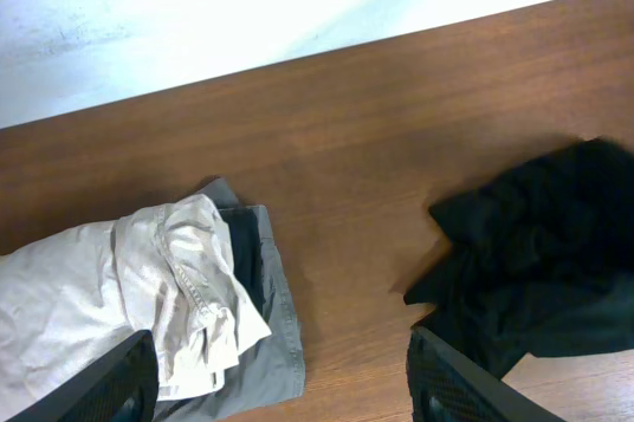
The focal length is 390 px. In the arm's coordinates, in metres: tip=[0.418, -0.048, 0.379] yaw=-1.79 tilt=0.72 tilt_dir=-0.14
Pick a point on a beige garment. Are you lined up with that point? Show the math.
Beige garment: pixel (60, 309)
Where the gripper would land if lowered straight down: (304, 323)
Offset right in the image ≈ -0.233 m
Offset up in the image ≈ 0.012 m
Image right, in the arm's axes = (cos(yaw), sin(yaw)) = (cos(-1.79), sin(-1.79)) = (-0.217, -0.976)
Image up, in the arm's axes = (-sin(yaw), cos(yaw)) = (0.976, -0.217)
Move = offset right · image right + offset up · image up = -0.233 · (-0.217, -0.976) + 0.012 · (0.976, -0.217) = (0.062, 0.225) m
New position = tip + move = (0.418, -0.048) + (0.062, 0.225) = (0.480, 0.177) m
Distance to move = √(0.062² + 0.225²) = 0.233 m
Lined up (within 0.02 m)? 0.233 ≥ 0.02, so no
